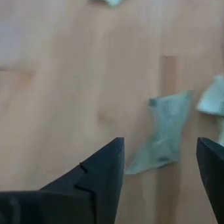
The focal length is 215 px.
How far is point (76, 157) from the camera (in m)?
0.123
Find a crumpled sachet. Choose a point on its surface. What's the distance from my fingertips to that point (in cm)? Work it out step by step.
Where the fingertips would meet: at (165, 149), depth: about 10.9 cm
Crumpled sachet: at (163, 134), depth: about 11.2 cm
Ahead = object depth - fingertip depth = 11.2 - 10.9 = 0.3 cm
Right of the fingertips: about -0.1 cm
Down from the fingertips: about -0.7 cm
Distance = sqrt(ahead^2 + right^2 + down^2) = sqrt(0.3^2 + (-0.1)^2 + (-0.7)^2) = 0.8 cm
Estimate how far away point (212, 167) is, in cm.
8.8
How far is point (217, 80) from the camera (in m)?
0.130
